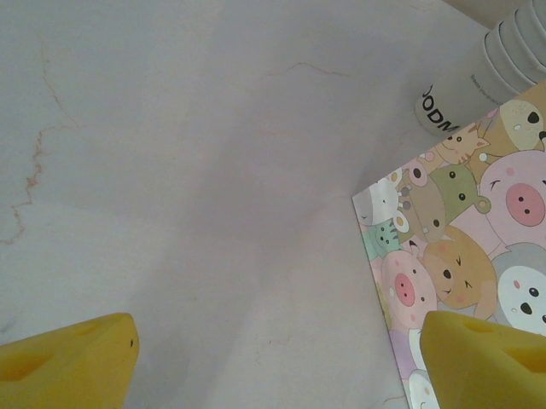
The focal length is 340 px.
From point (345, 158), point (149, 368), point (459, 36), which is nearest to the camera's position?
point (149, 368)

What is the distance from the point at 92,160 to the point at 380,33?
42.6 centimetres

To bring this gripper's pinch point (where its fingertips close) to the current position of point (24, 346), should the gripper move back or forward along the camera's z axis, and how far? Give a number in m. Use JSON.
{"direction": "back", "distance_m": 0.021}

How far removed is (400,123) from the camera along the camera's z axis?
1.410 feet

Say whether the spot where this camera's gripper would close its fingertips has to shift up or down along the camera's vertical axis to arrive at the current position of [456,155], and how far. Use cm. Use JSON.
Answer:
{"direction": "up", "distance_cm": 7.0}

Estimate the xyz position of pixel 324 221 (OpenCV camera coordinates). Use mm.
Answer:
(50, 17, 329)

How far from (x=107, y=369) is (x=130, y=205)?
0.195 meters

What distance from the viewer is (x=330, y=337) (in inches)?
11.47

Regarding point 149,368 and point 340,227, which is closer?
point 149,368

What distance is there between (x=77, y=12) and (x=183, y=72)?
101 millimetres

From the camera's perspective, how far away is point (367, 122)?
0.404m

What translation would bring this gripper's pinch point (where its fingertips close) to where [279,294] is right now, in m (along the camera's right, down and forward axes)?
(0.003, 0.042, 0.191)

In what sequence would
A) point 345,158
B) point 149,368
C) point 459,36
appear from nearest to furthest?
point 149,368 → point 345,158 → point 459,36

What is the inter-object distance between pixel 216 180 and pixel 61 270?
13.4 cm

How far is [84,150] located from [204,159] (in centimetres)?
9.3

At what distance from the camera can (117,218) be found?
251 mm

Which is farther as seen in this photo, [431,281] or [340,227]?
[340,227]

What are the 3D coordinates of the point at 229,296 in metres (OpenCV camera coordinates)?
(-0.035, 0.074, 0.266)

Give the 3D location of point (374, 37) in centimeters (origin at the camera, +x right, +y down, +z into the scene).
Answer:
(14.3, -23.6, 47.0)

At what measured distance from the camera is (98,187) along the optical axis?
252 mm

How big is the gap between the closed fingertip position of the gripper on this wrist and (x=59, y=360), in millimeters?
52

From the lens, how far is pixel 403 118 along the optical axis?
43.6cm

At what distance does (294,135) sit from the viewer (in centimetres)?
35.0

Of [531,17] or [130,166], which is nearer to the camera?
[130,166]

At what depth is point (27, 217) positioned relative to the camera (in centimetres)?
22.6

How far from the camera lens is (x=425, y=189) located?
268 millimetres

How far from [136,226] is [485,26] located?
73.3 centimetres
